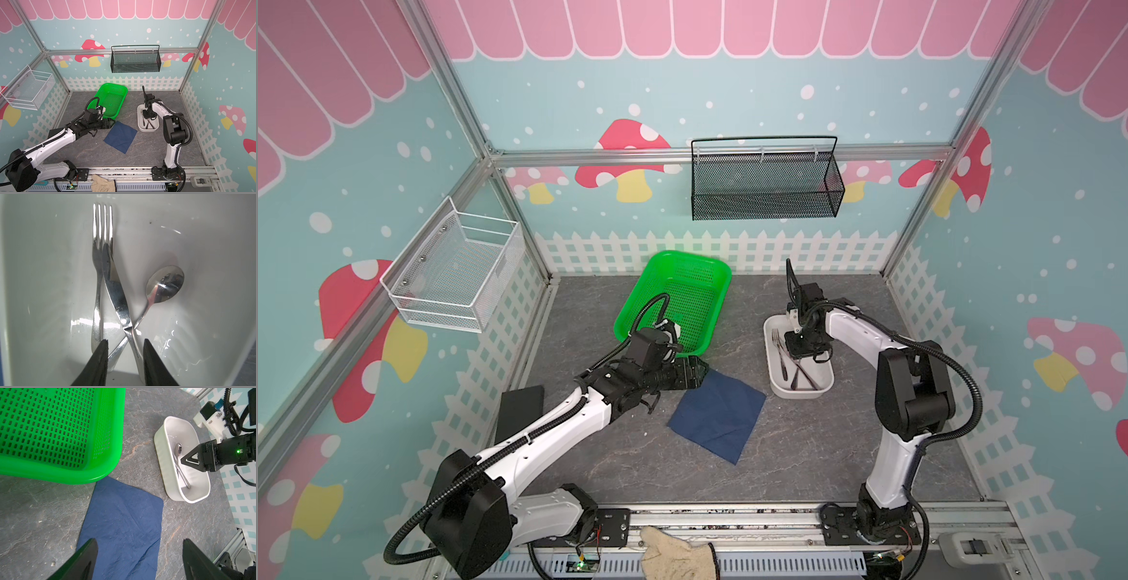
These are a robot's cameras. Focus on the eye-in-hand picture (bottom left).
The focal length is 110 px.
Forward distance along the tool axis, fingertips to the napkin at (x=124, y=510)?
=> 14.3 cm
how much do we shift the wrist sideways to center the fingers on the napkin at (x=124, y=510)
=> left by 3.2 cm
